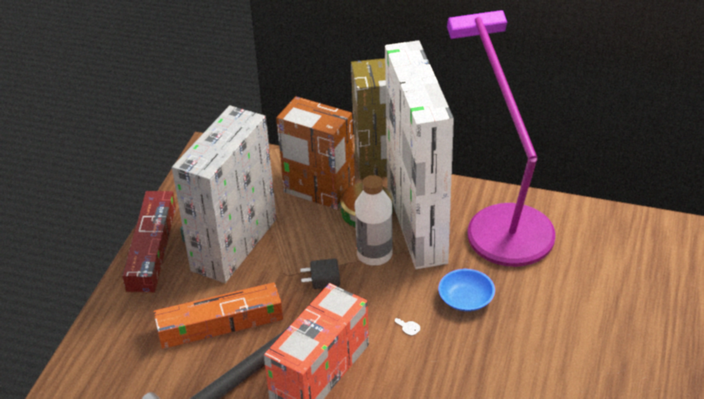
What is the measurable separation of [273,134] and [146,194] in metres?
0.625

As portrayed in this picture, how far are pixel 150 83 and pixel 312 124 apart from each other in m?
1.586

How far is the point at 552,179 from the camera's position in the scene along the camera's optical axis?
2300mm

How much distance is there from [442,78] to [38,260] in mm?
1140

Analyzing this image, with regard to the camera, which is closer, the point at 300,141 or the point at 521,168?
the point at 300,141

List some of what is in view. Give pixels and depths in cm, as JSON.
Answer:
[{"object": "box", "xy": [418, 153], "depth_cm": 160.3}]

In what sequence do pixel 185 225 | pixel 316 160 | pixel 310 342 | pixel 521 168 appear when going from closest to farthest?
pixel 310 342 → pixel 185 225 → pixel 316 160 → pixel 521 168

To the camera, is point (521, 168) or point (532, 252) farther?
point (521, 168)

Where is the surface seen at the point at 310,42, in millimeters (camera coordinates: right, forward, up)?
(-82, 2252, 313)

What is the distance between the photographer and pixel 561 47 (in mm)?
2090

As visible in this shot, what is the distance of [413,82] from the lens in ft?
5.372

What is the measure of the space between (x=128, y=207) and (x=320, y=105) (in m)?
1.182

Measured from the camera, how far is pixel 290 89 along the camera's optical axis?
2347 millimetres

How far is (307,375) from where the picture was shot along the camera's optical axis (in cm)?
150.3

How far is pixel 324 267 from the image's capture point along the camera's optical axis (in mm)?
1733

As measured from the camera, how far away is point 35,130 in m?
3.118

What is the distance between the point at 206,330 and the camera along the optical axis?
1657 mm

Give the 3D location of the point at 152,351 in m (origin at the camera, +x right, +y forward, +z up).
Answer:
(-0.293, 1.654, -0.223)
